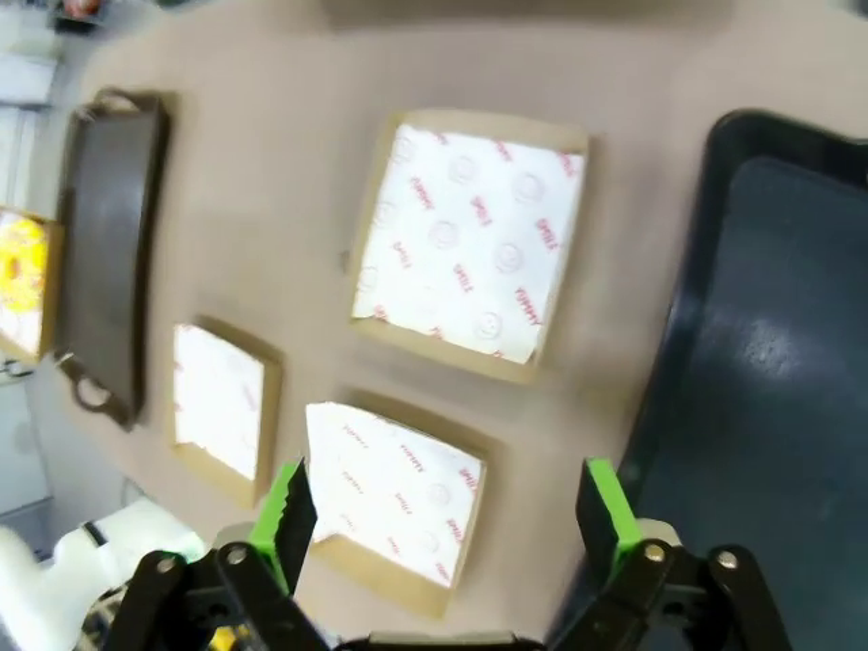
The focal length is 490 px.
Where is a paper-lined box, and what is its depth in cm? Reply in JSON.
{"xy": [475, 195], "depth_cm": 30.1}
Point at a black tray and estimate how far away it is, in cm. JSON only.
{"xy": [118, 134], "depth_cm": 48.1}
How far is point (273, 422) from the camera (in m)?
0.401
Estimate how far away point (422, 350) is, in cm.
32.0
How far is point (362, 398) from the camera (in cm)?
36.2
